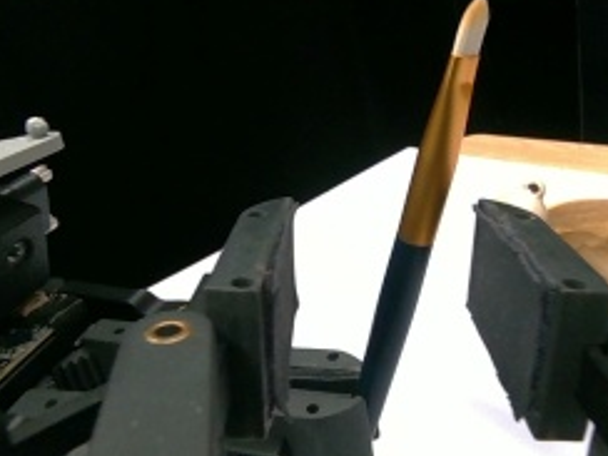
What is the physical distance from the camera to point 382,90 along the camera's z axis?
1530mm

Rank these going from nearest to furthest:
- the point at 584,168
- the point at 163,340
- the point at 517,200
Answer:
the point at 163,340 < the point at 517,200 < the point at 584,168

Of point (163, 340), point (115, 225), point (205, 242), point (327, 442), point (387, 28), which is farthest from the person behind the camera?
point (387, 28)

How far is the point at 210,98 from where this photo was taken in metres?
1.269

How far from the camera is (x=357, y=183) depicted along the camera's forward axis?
1.890 feet

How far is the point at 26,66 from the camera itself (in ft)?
3.431

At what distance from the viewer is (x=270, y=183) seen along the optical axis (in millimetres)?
1406

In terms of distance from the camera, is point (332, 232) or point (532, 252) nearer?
point (532, 252)

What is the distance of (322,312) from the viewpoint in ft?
1.252

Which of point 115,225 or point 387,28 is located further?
point 387,28

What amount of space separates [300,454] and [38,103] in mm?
1116

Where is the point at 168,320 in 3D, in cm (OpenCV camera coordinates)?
(-1.7, 1.2, 7.2)

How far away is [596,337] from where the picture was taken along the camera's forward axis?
0.233 ft

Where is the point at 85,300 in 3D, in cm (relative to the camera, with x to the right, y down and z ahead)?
(-6.9, 2.3, 17.7)

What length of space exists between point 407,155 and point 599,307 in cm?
54.9

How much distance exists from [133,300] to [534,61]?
1.422 m

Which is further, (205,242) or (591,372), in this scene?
(205,242)

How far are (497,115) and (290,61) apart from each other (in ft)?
1.965

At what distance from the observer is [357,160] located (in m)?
1.545

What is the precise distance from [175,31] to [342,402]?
3.930 ft

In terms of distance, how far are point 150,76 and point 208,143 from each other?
0.196 m

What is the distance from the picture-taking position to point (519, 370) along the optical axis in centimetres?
8.0

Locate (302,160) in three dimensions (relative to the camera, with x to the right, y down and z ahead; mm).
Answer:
(-1, -179, 1444)
